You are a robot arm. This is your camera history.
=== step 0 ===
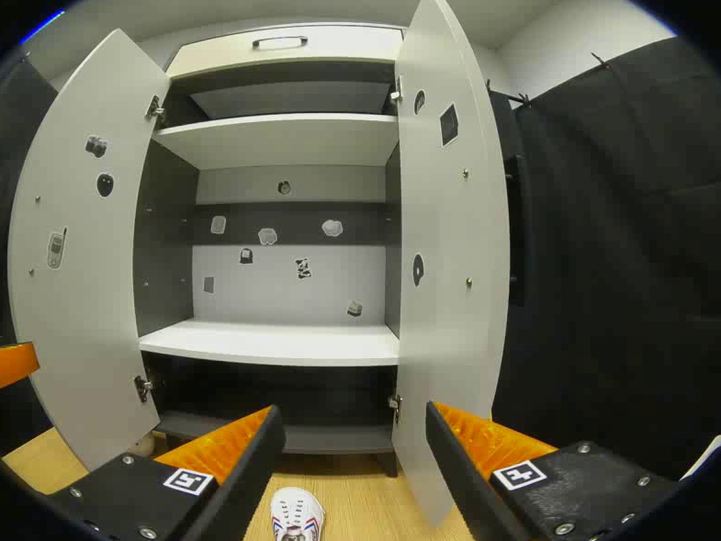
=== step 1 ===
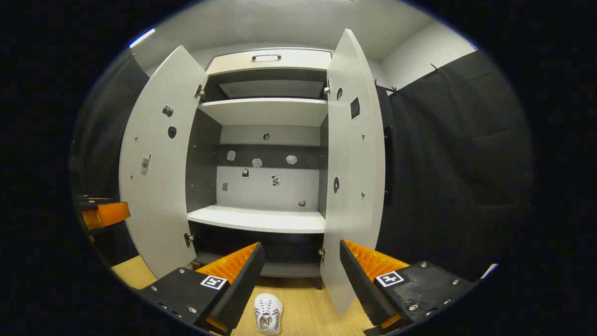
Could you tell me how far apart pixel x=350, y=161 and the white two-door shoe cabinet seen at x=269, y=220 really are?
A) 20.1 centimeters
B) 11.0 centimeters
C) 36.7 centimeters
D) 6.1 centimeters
C
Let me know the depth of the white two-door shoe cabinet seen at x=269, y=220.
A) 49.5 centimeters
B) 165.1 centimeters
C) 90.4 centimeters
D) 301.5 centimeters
A
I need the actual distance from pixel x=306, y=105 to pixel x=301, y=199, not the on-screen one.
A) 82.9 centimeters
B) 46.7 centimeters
B
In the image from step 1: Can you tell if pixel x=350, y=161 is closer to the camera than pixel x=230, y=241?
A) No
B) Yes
B
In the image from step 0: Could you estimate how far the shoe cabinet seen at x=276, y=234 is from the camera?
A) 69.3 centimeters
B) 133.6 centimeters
A
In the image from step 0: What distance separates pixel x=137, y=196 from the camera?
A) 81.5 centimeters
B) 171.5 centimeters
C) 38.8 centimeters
C
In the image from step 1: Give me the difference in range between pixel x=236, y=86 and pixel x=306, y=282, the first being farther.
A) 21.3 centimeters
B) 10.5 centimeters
B
